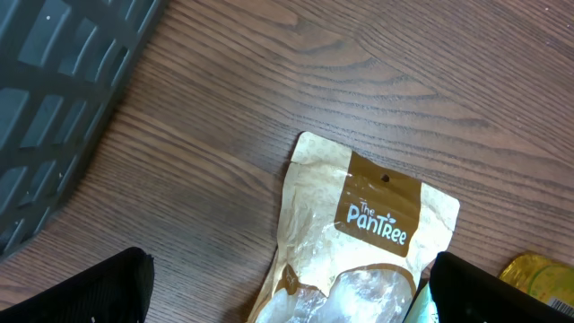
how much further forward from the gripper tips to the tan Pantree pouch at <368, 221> Roughly 103mm ahead of the tips.
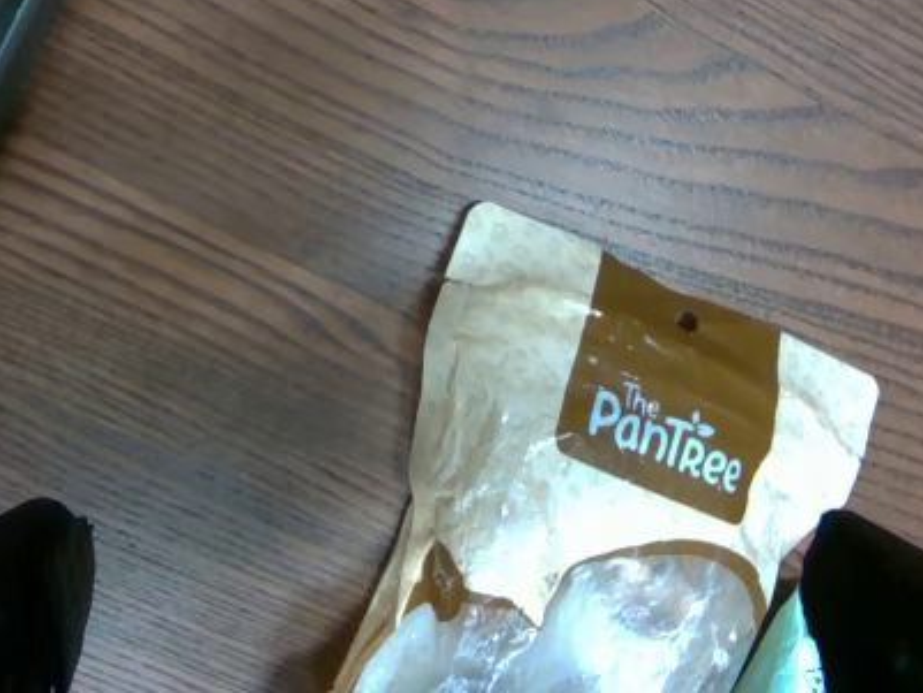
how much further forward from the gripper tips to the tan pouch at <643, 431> Roughly 104mm ahead of the tips.
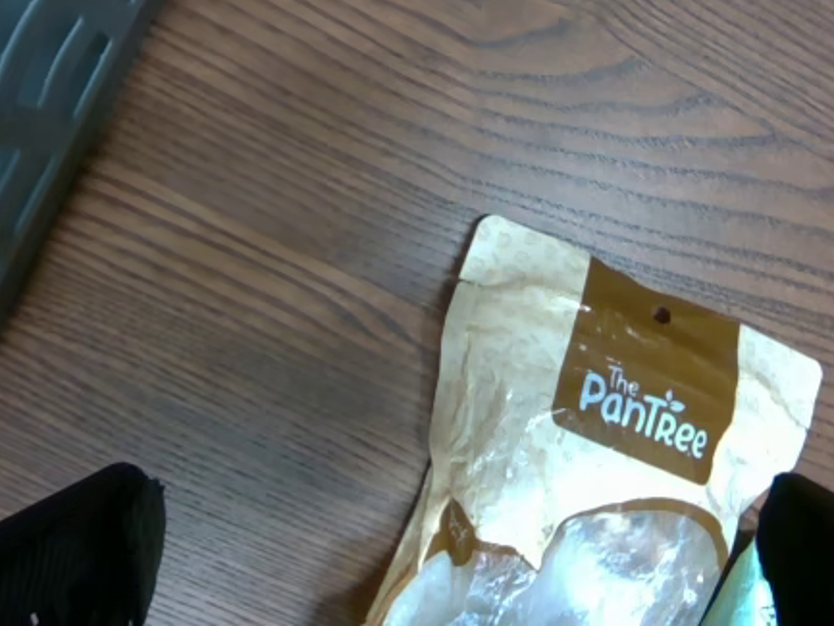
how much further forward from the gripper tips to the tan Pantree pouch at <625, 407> Roughly 103mm ahead of the tips.
